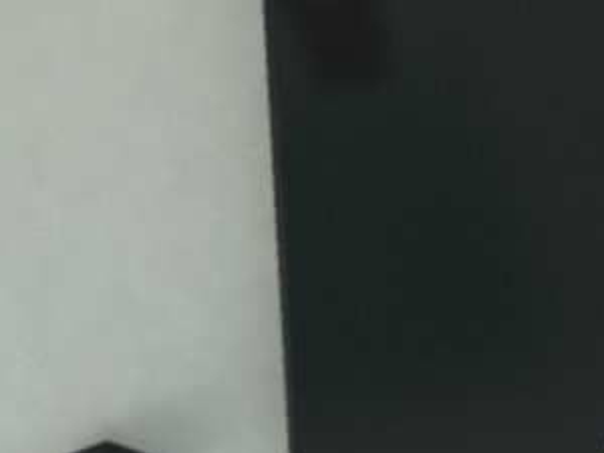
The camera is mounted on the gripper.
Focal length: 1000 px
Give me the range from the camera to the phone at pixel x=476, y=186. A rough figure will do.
7 in
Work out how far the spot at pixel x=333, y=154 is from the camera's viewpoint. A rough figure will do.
7 in
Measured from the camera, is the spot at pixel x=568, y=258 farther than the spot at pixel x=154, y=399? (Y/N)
N
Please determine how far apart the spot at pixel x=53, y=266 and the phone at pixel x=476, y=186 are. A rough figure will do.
3 in
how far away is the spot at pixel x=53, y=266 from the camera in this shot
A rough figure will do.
8 in
